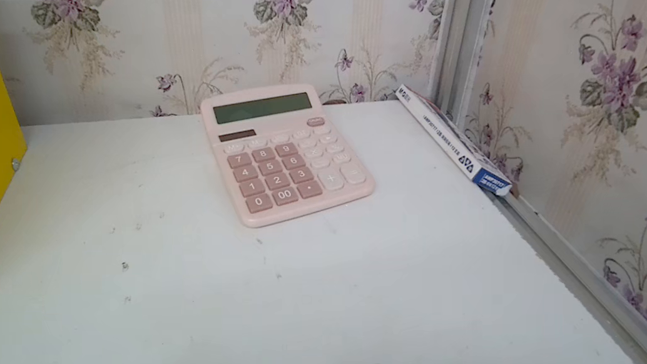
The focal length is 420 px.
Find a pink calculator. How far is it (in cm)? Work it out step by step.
Position in the image: (291, 167)
Opposite edges: (219, 167), (338, 132)
Span in pixels = √((338 − 219)² + (167 − 132)²) = 124 px
Physical span ≈ 11.6 cm
Depth = focal length × physical span / span in pixels = 420 × 11.6 / 124 = 39.3 cm
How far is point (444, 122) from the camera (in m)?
0.47
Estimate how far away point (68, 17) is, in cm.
42.6
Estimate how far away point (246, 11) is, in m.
0.47
